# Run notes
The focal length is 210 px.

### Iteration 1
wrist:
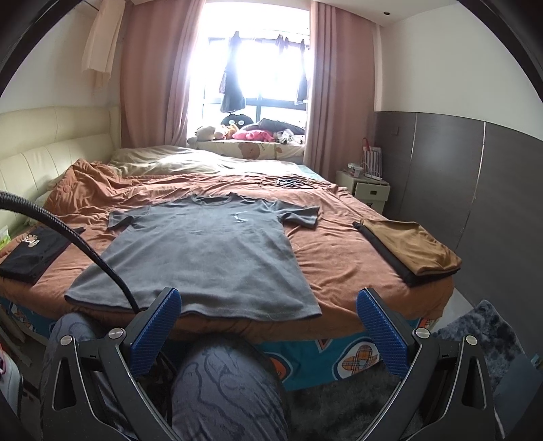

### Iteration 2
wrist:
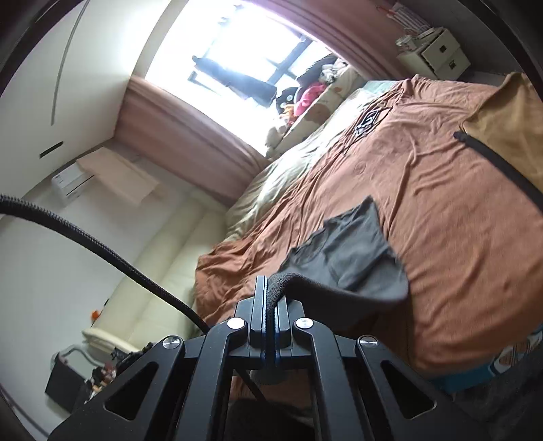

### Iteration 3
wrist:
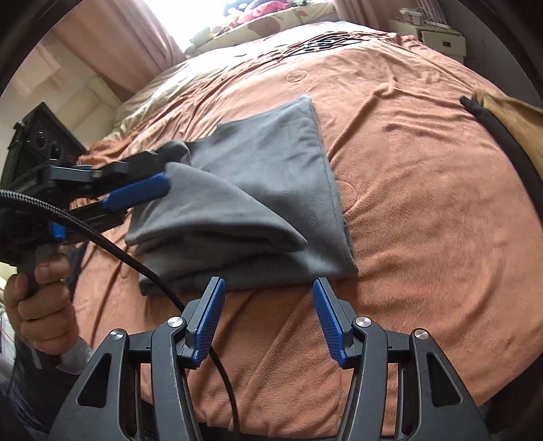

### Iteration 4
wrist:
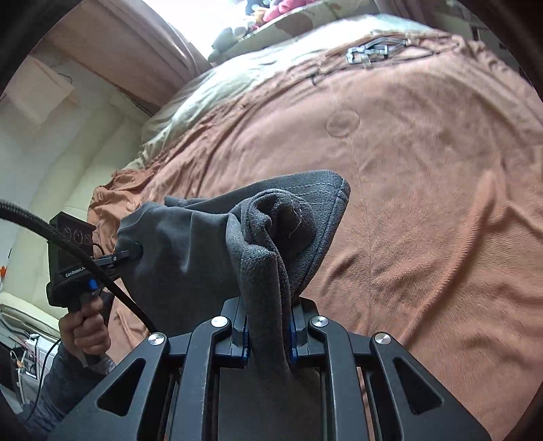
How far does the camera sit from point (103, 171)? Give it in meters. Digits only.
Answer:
1.07
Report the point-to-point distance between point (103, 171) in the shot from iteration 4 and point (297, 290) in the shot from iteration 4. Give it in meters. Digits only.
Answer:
1.55
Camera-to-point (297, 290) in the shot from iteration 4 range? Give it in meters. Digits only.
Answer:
0.10
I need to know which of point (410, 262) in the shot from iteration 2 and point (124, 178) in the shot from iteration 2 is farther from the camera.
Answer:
point (124, 178) in the shot from iteration 2
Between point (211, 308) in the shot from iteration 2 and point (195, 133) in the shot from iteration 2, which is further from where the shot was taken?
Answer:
point (195, 133) in the shot from iteration 2
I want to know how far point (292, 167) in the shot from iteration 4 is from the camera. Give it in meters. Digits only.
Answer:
0.31
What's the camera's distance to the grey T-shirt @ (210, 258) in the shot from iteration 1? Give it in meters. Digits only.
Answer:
0.48
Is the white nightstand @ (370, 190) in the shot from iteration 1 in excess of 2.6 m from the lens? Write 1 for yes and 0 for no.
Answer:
0
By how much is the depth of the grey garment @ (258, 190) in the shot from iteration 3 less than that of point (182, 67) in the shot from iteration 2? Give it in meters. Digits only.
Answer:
1.52
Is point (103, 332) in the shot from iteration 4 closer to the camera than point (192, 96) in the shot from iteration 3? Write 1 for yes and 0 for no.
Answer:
1
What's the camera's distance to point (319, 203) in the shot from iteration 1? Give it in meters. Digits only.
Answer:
0.88
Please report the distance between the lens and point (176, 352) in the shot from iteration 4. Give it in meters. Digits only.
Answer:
0.07
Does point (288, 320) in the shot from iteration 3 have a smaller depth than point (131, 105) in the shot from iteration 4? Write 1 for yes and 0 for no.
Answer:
1
